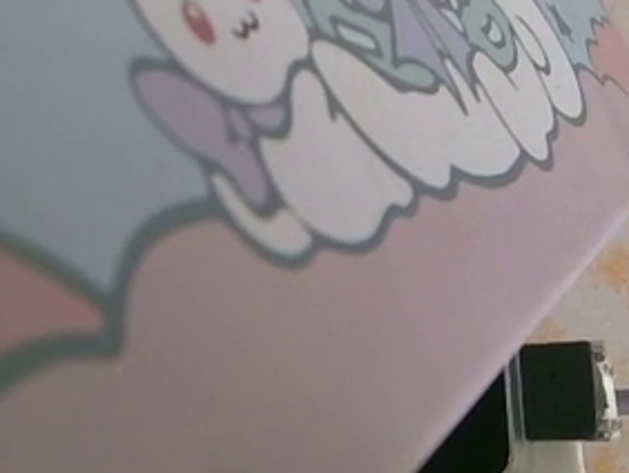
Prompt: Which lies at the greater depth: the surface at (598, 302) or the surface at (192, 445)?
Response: Farther: the surface at (598, 302)

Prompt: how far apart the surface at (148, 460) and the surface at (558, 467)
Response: I'd say 0.18 m.

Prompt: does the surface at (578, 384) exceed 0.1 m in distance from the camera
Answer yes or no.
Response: yes

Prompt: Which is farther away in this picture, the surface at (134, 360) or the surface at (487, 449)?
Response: Farther: the surface at (487, 449)

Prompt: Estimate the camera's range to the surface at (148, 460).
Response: Maybe 0.05 m.

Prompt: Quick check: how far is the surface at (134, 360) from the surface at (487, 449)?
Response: About 0.16 m, straight-line.

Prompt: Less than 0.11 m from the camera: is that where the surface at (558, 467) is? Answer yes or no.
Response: no

